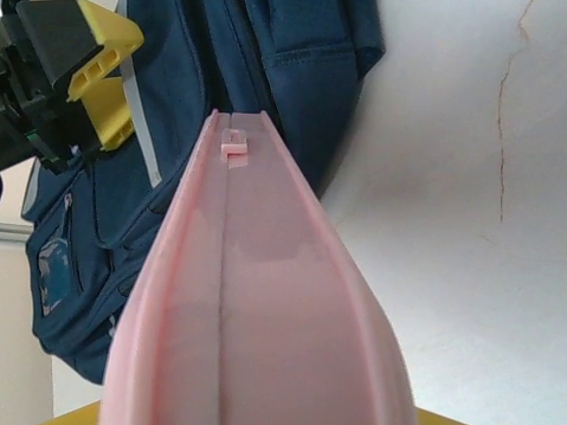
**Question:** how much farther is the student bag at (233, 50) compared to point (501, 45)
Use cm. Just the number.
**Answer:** 4.0

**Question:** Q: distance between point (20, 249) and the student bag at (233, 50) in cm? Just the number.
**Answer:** 88.2

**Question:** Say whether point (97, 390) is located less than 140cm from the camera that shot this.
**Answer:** Yes

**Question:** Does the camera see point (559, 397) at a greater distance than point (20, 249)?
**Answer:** No

